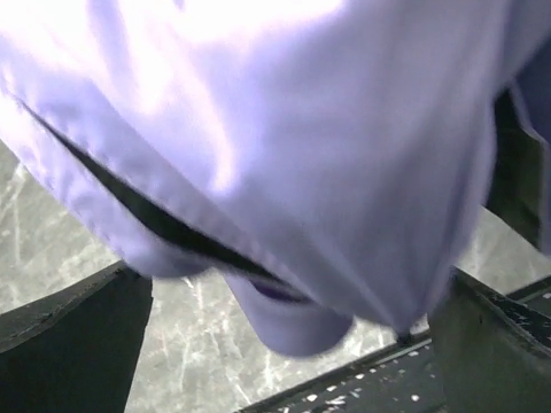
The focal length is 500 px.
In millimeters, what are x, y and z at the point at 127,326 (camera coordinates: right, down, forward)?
(-38, 31, 132)

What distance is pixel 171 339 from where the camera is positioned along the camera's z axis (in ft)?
1.305

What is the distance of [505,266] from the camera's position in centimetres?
33.4

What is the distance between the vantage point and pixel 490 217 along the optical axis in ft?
1.117

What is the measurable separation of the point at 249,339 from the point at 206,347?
0.119 feet

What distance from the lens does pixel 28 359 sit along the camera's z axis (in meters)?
0.087

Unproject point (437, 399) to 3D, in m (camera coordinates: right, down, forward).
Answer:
(0.113, 0.134, 0.334)

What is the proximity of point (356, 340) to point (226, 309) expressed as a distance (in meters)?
0.103

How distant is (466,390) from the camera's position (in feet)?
0.358

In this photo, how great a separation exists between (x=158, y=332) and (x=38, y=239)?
14.1 centimetres

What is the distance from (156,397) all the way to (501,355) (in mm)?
357

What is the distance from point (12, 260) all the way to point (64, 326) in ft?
1.308

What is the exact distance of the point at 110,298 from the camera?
12.0 cm

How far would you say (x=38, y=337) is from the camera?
0.294 ft

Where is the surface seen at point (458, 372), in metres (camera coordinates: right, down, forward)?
(0.044, 0.040, 0.116)

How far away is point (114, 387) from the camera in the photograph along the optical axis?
123 millimetres

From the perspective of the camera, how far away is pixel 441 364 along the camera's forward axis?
13.2cm
